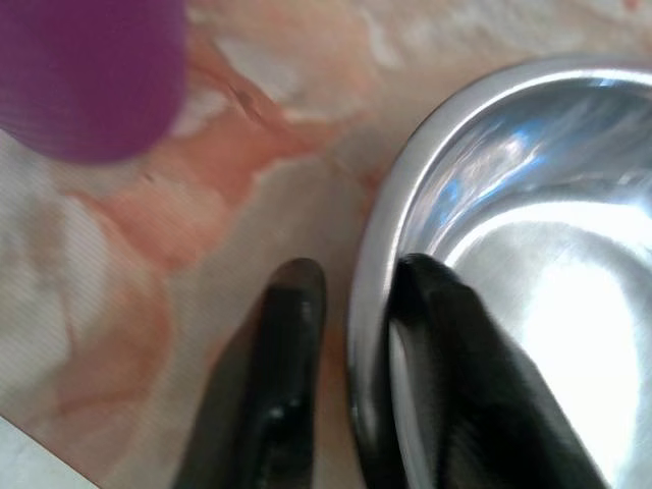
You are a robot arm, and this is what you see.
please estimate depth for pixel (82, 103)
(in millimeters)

93 millimeters

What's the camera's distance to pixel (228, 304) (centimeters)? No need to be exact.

12 centimeters

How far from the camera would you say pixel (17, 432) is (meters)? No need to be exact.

0.10 meters

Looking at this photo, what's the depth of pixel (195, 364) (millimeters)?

111 millimeters

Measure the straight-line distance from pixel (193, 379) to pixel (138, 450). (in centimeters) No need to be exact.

2 centimeters

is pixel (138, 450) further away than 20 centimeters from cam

no

